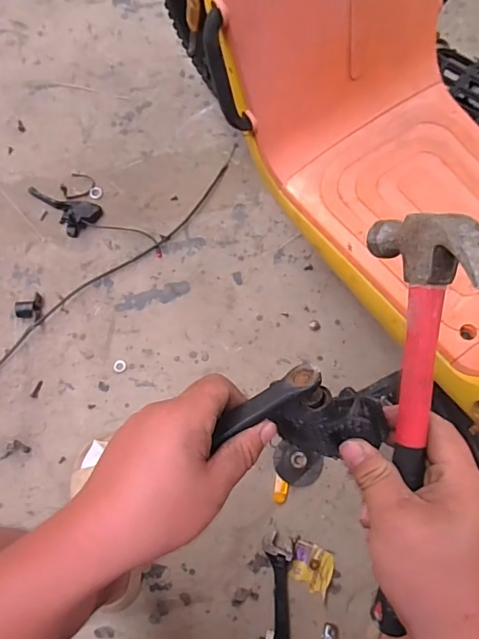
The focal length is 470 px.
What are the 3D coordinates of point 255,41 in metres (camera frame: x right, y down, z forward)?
(0.017, -0.303, 0.584)

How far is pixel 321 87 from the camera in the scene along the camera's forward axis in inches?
25.94

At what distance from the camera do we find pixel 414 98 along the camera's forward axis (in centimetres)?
74.0

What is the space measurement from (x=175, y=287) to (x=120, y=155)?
13.18 inches

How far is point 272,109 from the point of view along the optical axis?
64.8cm

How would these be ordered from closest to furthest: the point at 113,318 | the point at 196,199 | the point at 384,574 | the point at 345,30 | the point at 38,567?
the point at 38,567 < the point at 384,574 < the point at 345,30 < the point at 113,318 < the point at 196,199

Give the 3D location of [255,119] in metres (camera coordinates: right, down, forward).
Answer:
(0.020, -0.249, 0.657)

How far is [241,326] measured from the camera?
93.2cm

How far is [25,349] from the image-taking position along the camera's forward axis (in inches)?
35.19

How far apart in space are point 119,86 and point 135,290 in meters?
0.495

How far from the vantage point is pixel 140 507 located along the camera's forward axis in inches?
9.55

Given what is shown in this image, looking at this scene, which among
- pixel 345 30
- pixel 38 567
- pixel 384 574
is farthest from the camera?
pixel 345 30

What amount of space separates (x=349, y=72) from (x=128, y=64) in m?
0.685

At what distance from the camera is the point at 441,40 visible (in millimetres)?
1198

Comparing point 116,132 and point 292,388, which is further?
point 116,132

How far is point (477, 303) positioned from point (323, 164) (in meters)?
0.284

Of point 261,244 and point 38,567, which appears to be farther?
point 261,244

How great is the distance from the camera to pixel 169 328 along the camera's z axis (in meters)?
0.925

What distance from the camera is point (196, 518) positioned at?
0.839ft

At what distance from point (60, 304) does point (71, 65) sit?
0.587 metres

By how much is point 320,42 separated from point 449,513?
566 mm

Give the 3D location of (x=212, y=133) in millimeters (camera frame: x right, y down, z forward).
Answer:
(-59, -390, 1098)

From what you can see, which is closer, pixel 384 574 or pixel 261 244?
pixel 384 574
